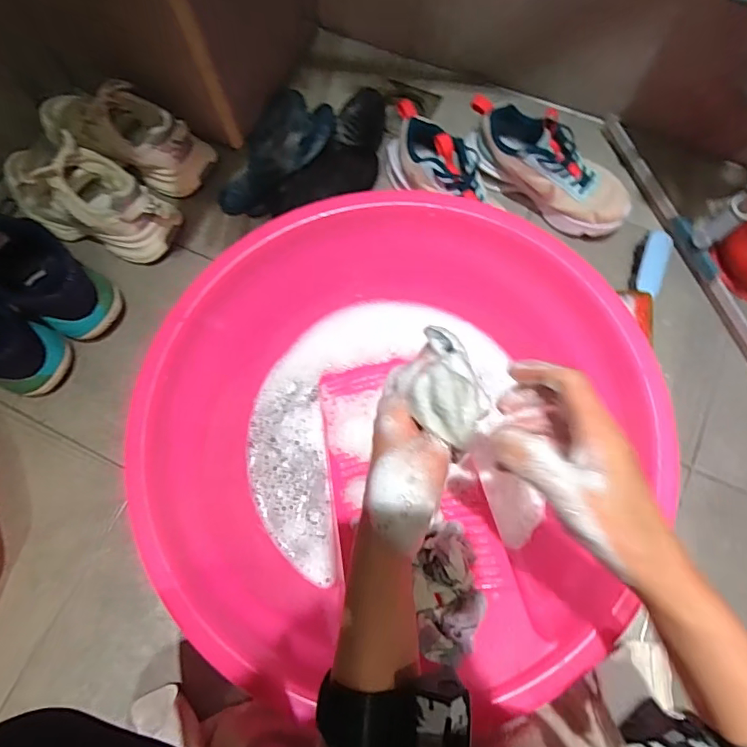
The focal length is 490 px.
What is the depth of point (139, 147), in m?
0.670
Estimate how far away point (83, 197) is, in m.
0.628
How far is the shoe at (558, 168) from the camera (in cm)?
67.5
